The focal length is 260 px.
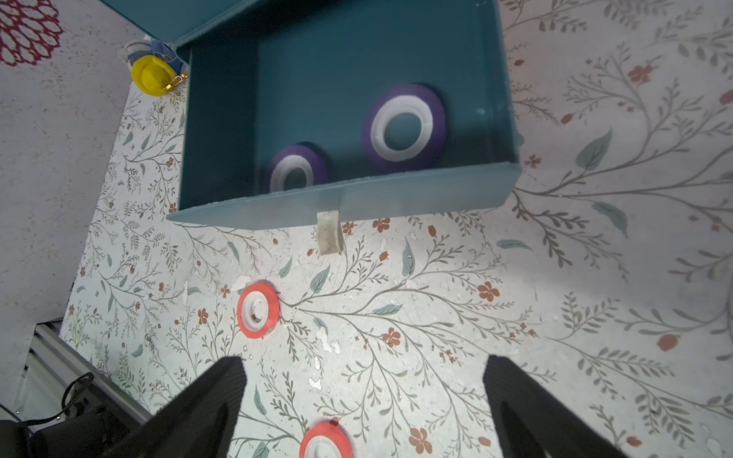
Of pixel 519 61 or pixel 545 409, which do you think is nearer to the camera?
pixel 545 409

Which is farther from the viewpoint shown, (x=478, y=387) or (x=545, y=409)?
(x=478, y=387)

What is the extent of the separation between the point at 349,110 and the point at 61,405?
592mm

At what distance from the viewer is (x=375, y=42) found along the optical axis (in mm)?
184

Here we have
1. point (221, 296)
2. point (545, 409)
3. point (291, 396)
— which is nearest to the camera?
point (545, 409)

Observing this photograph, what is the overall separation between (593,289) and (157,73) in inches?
23.68

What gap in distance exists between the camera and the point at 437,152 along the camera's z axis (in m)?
0.159

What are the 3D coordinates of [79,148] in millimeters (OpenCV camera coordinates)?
(-588, -153, 525)

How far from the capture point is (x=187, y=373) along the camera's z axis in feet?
1.083

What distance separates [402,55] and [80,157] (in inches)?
27.89

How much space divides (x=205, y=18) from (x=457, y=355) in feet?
0.890

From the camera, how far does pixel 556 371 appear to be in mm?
188

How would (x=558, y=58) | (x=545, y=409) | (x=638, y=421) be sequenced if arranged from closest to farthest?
(x=545, y=409), (x=638, y=421), (x=558, y=58)

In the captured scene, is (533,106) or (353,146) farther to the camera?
(533,106)

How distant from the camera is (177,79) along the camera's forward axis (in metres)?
0.422

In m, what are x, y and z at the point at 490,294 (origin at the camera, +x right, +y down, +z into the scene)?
(0.098, 0.048, 0.211)

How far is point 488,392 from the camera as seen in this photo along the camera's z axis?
11.0cm

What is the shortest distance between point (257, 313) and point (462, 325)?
219mm

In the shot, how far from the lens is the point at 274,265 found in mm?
300

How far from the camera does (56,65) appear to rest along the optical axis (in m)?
0.484

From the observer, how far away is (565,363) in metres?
0.187

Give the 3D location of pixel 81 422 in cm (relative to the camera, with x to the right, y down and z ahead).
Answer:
(-37.4, 23.7, 34.4)

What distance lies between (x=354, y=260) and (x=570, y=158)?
0.194 metres
